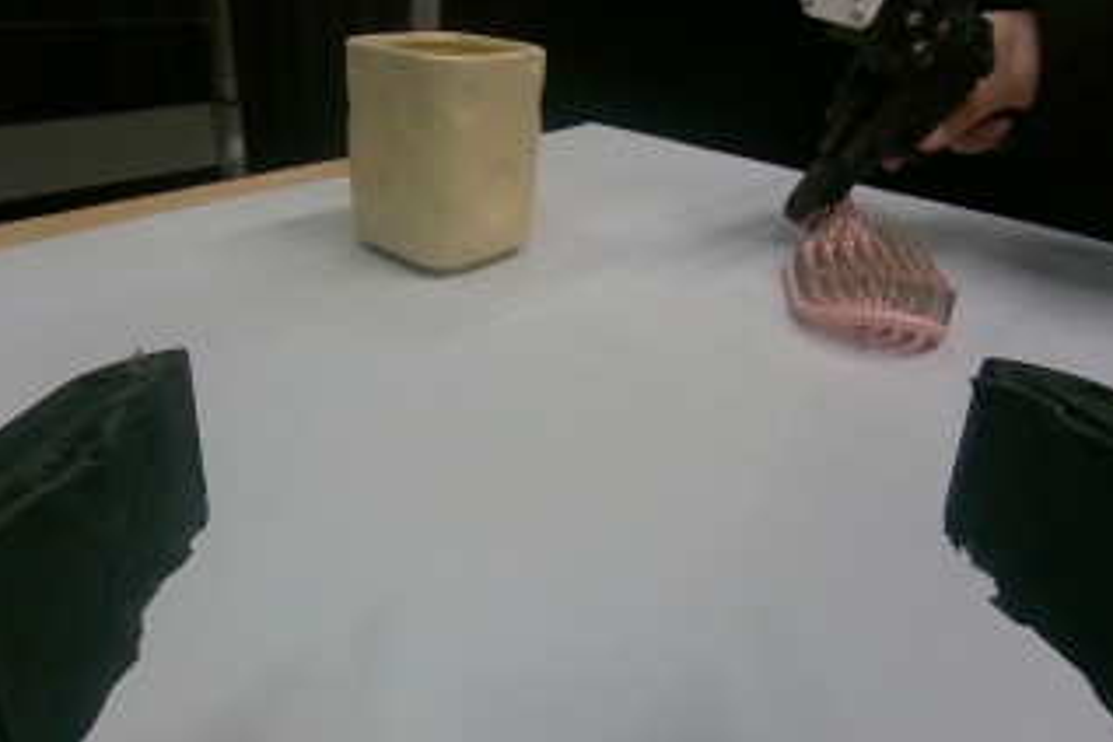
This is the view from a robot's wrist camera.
[request] To lose sight of the pink hairbrush as quickly as possible by panning, which way should the camera go, right or left?
[reply] left
[request] Which of the cream square cup or the pink hairbrush leaves more empty space between itself and the top of the image?
[reply] the pink hairbrush
[request] If the camera were centred on the cream square cup and should pan to centre the pink hairbrush, which pan direction would be an error, left or right?
[reply] left
[request] If the photo is rotated 90 degrees clockwise, which ends up farther right: the pink hairbrush or the cream square cup?
[reply] the cream square cup
